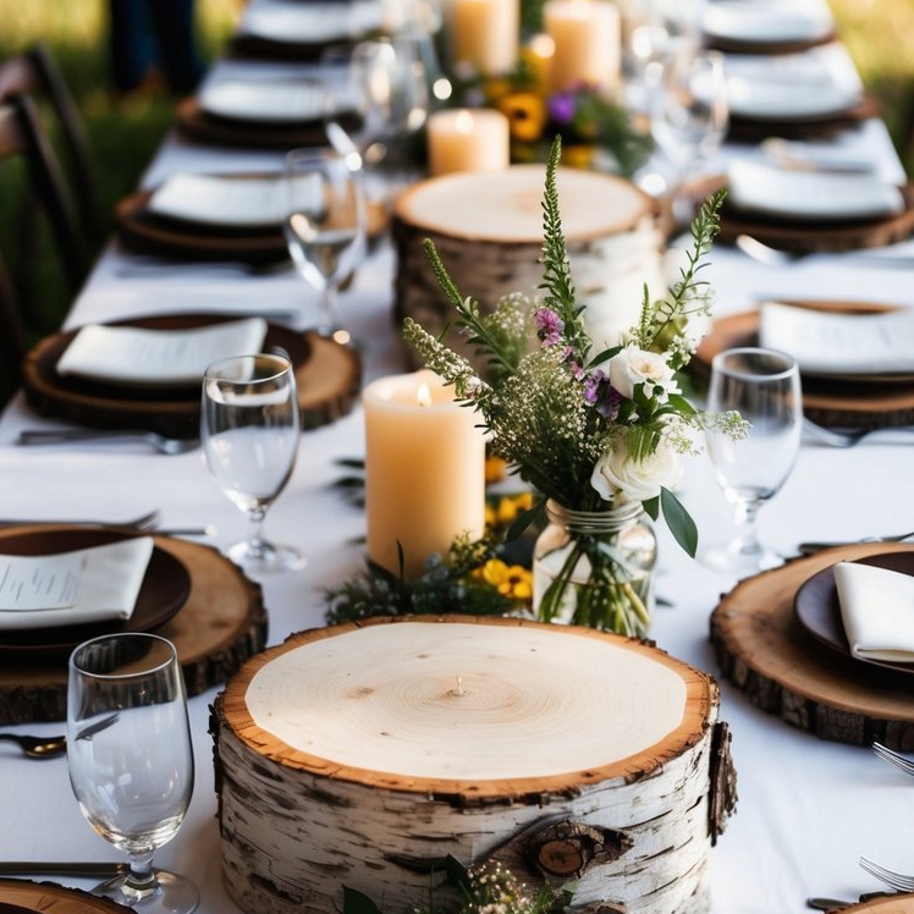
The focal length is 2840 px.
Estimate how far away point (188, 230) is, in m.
2.889
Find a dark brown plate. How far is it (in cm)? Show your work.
Location: (152, 387)
Edge pixels: (36, 375), (307, 343)
Span in the image = sqrt((307 - 36)**2 + (375 - 343)**2) = 273 px
Real span ~ 23.6 cm
Distance from the camera = focal length * real span / span in the image = 2840 * 23.6 / 273 = 245.5 cm
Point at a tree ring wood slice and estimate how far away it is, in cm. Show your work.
Location: (467, 767)
Edge pixels: (218, 767), (730, 772)
Span in the image = sqrt((730 - 218)**2 + (772 - 767)**2) = 512 px
Real span ~ 30.4 cm
Distance from the camera = focal length * real span / span in the image = 2840 * 30.4 / 512 = 168.6 cm
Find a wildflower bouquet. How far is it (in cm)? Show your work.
Location: (587, 419)
Edge pixels: (556, 138), (623, 633)
Span in the image = sqrt((623 - 556)**2 + (633 - 138)**2) = 500 px
Real span ~ 32.2 cm
Distance from the camera = focal length * real span / span in the image = 2840 * 32.2 / 500 = 182.9 cm
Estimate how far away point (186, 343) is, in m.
2.501
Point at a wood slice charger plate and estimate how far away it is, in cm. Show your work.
Location: (182, 402)
Edge pixels: (25, 391), (359, 373)
Span in the image = sqrt((359 - 25)**2 + (391 - 373)**2) = 334 px
Real span ~ 28.8 cm
Distance from the camera = focal length * real span / span in the image = 2840 * 28.8 / 334 = 244.9 cm
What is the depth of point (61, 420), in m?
2.429
